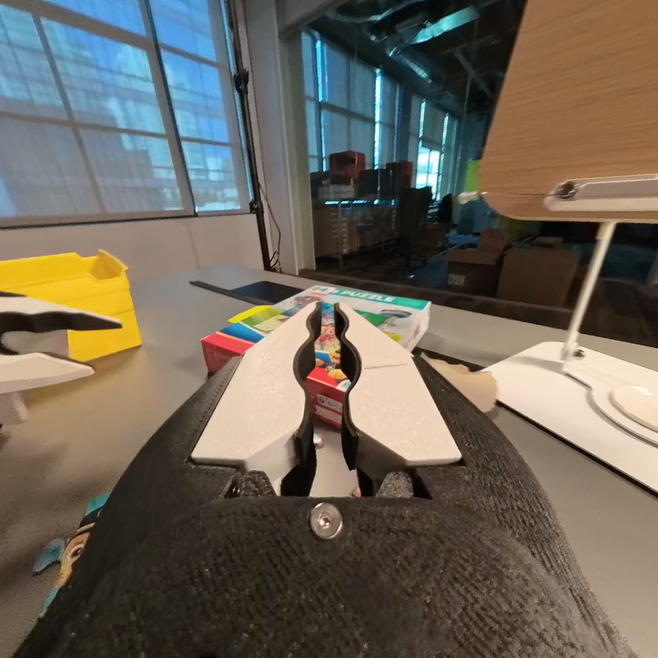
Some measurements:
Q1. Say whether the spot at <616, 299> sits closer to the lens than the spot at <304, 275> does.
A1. yes

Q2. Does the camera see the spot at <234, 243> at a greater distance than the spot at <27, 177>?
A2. yes

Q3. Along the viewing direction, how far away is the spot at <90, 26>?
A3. 7 feet

